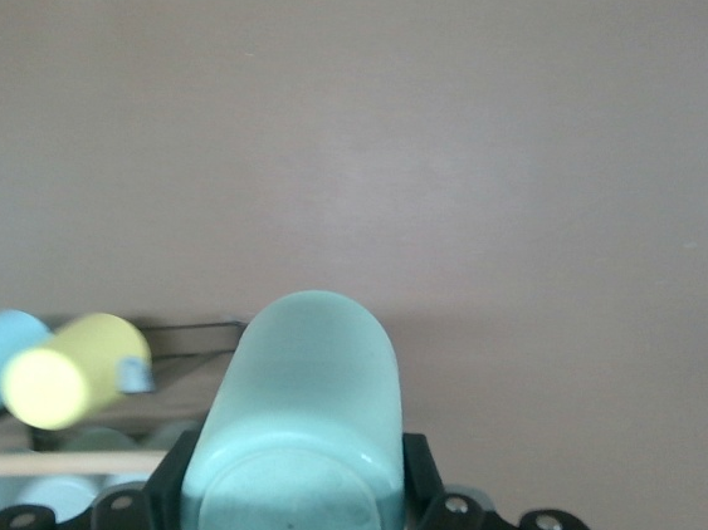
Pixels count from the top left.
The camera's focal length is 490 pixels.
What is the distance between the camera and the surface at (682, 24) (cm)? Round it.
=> 45
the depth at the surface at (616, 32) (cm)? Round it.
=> 46
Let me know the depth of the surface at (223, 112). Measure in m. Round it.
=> 0.47
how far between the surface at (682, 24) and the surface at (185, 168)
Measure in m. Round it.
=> 0.48
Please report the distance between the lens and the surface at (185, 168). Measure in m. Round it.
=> 0.47
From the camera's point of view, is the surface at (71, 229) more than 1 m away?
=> nope
